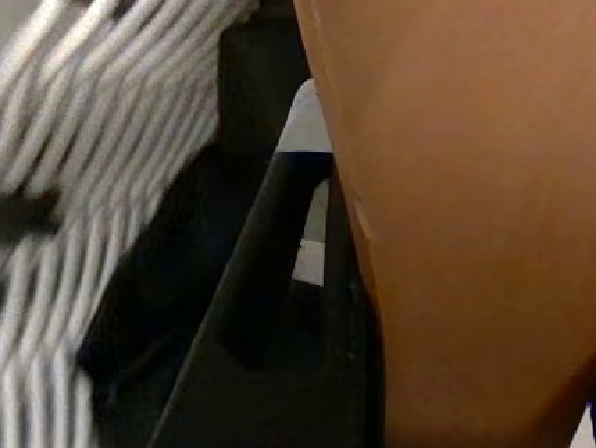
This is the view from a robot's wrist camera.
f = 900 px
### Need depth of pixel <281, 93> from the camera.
19.1 cm.

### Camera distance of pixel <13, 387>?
22.6 cm.

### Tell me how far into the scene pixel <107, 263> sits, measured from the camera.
22.5 cm.

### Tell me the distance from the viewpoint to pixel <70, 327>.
22.9 cm.

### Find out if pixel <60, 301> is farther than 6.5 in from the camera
Yes.

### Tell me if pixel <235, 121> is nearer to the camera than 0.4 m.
Yes.

